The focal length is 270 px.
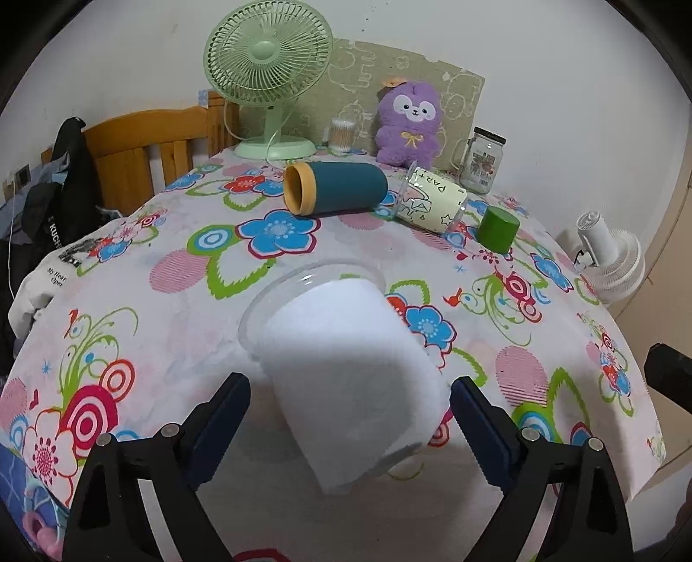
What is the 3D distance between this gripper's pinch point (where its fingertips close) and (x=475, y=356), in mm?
101

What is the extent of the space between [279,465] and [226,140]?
655 millimetres

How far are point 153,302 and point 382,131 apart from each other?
514mm

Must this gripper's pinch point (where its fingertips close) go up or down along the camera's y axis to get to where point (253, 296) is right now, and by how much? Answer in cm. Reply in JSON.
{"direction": "up", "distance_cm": 3.9}

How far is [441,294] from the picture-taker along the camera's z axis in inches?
8.55

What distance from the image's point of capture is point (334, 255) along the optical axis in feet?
0.761

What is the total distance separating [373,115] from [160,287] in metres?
0.572

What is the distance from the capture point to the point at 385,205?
33.0cm

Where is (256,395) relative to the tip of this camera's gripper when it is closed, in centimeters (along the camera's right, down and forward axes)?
(-4.9, 1.6, 0.1)

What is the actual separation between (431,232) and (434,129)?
0.332 m

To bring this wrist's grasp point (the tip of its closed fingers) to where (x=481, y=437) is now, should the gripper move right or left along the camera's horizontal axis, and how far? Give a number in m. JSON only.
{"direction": "right", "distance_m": 0.048}

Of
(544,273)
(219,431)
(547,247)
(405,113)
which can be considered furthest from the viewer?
(405,113)

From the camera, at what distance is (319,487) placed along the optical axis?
0.103 meters

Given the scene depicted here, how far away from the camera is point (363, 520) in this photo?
9.3 cm

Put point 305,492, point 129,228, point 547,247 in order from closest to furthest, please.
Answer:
point 305,492
point 129,228
point 547,247

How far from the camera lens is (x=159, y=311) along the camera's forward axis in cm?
15.7

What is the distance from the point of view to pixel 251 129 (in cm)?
51.4

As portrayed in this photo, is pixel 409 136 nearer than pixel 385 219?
No

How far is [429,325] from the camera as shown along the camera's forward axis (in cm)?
18.9

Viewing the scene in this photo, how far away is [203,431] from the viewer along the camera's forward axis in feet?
0.225

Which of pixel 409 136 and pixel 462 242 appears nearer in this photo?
pixel 462 242

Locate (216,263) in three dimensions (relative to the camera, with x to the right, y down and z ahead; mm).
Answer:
(-110, -33, 202)

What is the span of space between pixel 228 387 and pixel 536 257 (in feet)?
1.342

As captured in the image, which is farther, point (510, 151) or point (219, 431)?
point (510, 151)

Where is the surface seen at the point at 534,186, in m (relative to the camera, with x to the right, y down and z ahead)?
(0.536, -0.334, 0.571)

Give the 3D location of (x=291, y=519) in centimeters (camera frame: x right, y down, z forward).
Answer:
(-2.6, 9.8, 8.8)

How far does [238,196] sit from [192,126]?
16.27 inches
